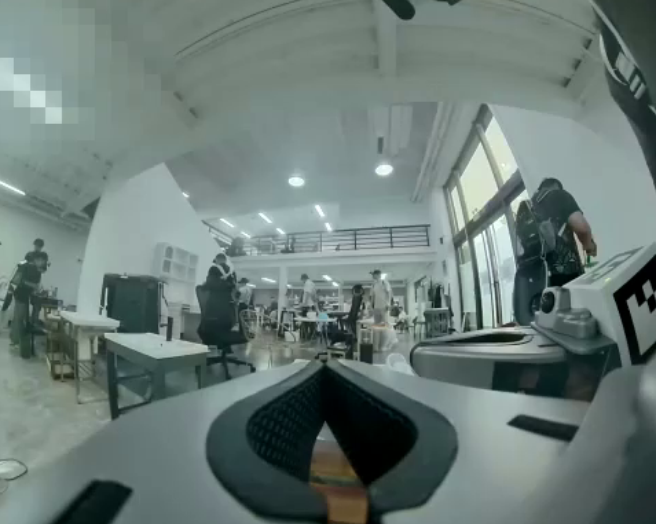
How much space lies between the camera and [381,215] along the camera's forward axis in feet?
22.774

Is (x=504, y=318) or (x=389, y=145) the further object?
(x=389, y=145)

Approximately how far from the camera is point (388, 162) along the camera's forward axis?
224.22 inches

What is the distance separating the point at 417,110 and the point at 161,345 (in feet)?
19.060

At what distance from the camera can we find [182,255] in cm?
375.3

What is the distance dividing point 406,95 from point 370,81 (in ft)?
0.992

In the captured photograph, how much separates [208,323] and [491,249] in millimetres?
4982

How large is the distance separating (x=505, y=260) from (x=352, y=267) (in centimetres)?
429.6

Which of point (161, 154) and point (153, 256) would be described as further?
point (153, 256)

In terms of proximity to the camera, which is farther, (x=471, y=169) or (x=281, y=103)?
(x=471, y=169)

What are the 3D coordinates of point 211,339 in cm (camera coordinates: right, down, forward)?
(-127.1, 84.6, 198.7)

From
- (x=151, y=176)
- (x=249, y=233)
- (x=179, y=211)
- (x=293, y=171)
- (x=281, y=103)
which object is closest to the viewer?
(x=281, y=103)

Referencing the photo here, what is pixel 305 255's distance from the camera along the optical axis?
21.957 feet

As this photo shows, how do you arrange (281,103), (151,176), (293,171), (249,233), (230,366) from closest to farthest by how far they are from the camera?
(281,103), (230,366), (151,176), (293,171), (249,233)

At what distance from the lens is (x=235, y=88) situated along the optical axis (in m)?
1.400

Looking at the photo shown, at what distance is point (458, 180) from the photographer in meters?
4.792

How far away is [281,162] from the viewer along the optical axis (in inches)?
234.74

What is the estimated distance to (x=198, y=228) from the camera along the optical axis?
14.401ft

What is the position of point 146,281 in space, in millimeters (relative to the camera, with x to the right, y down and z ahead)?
(-2271, 241, 2066)

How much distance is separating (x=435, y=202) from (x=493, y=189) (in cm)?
248.9

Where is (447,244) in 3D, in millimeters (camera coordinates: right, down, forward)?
(3382, -507, 5414)

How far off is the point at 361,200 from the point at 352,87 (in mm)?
6099

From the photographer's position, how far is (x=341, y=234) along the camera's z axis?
7.058 meters
